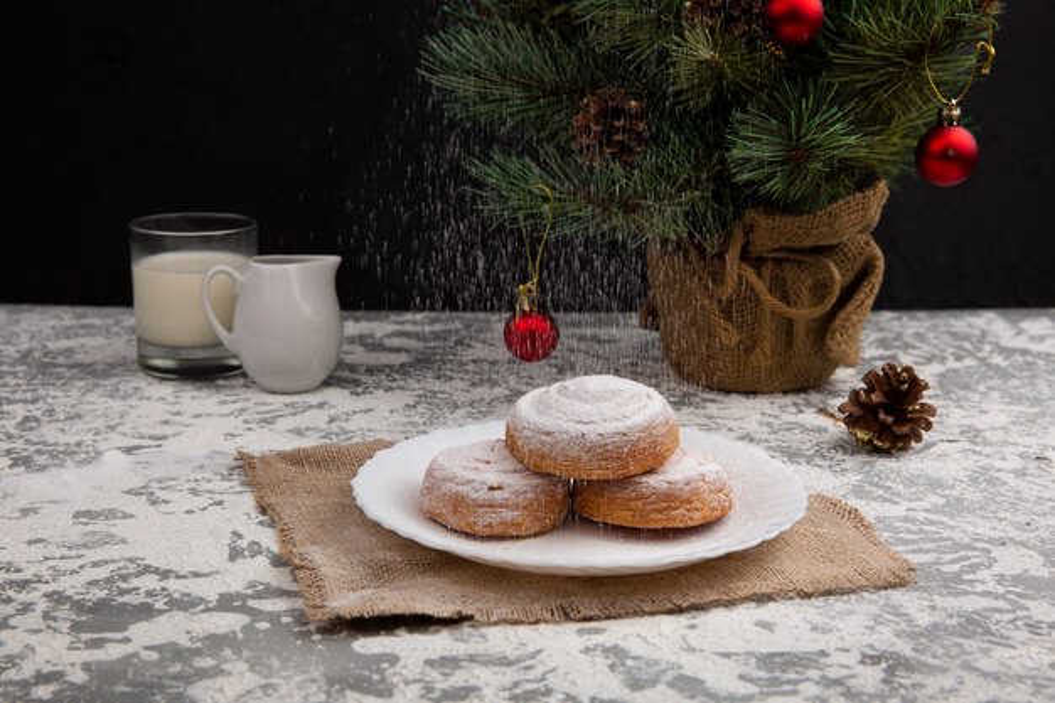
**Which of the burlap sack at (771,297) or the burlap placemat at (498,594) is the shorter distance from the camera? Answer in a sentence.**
The burlap placemat is closer to the camera.

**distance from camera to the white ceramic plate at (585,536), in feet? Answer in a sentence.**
I'd say 3.6 ft.

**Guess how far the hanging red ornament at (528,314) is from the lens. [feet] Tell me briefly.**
Approximately 4.6 ft.

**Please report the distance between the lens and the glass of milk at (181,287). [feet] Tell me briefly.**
Around 4.7 ft.

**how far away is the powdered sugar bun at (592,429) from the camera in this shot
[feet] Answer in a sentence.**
The depth is 3.6 ft.

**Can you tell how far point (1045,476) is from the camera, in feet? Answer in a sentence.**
It's roughly 4.1 ft from the lens.

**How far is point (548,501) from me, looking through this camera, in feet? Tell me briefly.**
Maybe 3.6 ft.

